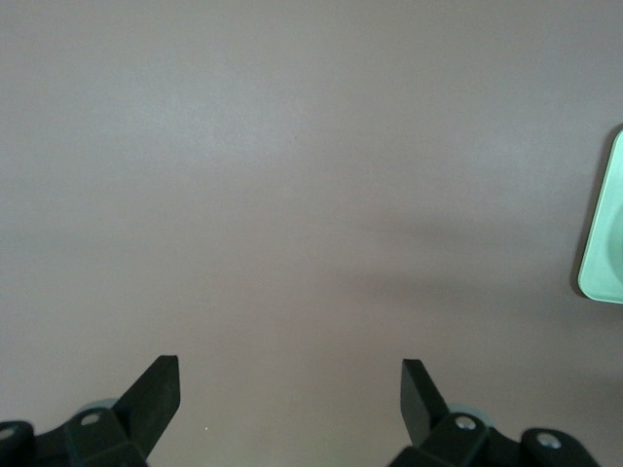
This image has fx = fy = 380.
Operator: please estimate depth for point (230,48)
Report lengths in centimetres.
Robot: 54.2
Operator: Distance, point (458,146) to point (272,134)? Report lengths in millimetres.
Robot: 275
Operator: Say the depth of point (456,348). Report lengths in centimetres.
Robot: 59.9
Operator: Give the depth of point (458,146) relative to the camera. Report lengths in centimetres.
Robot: 55.2
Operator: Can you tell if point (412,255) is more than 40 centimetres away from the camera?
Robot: Yes
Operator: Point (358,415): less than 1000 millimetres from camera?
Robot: Yes
